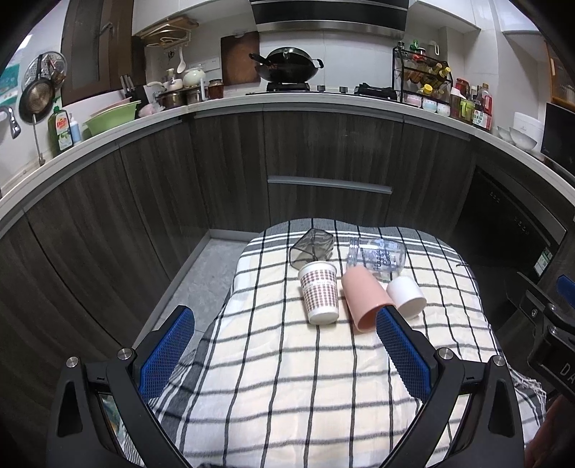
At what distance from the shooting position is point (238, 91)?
3.950 ft

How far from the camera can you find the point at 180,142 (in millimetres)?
856

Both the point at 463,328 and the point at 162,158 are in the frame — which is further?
the point at 162,158

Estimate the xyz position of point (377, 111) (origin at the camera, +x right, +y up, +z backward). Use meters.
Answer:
(0.367, 0.533, -0.713)

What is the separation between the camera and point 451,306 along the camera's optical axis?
0.360 meters

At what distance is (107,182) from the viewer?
0.518 meters

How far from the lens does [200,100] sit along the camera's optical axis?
1127 mm

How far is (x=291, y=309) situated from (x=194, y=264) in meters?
0.947

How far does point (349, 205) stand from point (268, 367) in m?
0.869

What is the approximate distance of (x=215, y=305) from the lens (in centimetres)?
96.4

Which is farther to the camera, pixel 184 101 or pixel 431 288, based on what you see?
pixel 184 101

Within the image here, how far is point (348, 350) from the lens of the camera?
32.1 centimetres

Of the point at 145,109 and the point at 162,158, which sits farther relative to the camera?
the point at 145,109

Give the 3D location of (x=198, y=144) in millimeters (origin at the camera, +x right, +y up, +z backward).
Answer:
(-422, 488, -945)

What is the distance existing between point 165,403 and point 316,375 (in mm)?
232

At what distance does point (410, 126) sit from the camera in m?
0.714

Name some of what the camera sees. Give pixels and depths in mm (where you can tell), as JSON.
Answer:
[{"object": "checked cloth", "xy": [280, 377], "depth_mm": 288}, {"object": "white cup", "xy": [406, 296], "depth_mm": 325}, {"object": "dark smoky glass", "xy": [310, 248]}, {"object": "pink cup", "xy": [365, 300], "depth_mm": 324}, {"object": "clear printed glass", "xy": [377, 257]}, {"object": "floor", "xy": [204, 288], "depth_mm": 1043}]

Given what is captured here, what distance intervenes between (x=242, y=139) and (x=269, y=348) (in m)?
0.875
